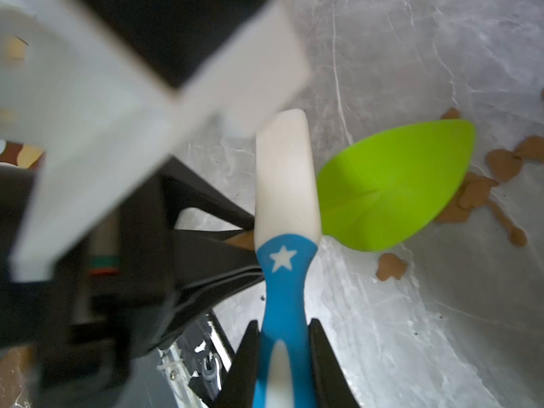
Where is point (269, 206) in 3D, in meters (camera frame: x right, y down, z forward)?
(-0.001, 0.001, 0.120)

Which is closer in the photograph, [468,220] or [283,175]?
[283,175]

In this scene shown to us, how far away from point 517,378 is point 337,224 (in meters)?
0.170

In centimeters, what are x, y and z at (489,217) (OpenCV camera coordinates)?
(18.5, 1.1, 18.7)

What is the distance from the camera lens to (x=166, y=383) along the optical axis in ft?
0.974

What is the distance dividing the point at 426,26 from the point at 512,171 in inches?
7.09

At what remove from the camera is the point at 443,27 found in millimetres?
246

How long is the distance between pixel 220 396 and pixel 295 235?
2.47 inches

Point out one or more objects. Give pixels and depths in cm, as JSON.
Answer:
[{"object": "blue brush", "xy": [284, 177], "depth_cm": 12.7}]

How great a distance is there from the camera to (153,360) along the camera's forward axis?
0.315m

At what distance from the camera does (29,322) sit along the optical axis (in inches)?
2.76

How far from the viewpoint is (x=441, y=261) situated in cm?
19.5

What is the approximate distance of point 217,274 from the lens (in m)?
0.091

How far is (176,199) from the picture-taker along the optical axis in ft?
0.373

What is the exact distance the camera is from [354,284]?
8.84 inches

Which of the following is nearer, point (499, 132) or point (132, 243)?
point (132, 243)

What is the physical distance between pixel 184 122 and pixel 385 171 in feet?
0.427

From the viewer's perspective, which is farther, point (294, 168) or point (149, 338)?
point (294, 168)
